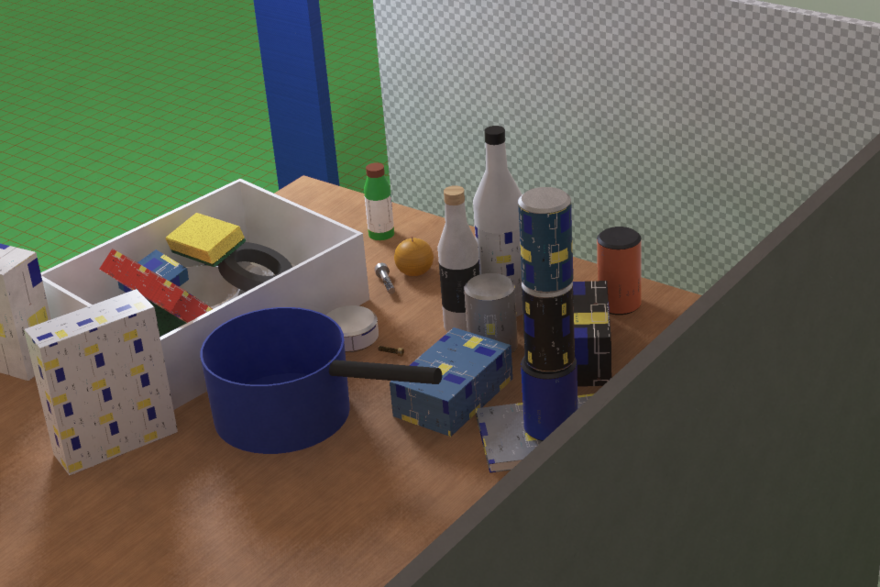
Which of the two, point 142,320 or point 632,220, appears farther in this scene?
point 632,220

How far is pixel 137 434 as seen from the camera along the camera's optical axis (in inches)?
87.83

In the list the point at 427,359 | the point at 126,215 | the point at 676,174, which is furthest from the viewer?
the point at 126,215

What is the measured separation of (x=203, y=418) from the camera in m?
2.292

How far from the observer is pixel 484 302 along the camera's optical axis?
2314 mm

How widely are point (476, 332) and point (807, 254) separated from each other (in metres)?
0.581

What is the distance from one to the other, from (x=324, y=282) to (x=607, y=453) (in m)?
0.908

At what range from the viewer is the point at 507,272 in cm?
242.3

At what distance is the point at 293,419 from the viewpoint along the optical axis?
2183 millimetres

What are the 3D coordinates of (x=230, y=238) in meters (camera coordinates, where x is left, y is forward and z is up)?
(0.325, 2.496, 0.085)

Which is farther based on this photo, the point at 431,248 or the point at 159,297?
the point at 431,248

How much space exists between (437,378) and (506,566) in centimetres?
60.2

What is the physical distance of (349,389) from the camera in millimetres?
2330

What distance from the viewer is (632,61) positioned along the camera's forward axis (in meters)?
2.677

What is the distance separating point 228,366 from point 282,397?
0.187 meters

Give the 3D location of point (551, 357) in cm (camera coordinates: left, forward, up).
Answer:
(-14.5, 209.3, -8.3)

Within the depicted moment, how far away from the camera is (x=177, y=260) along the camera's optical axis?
103.12 inches
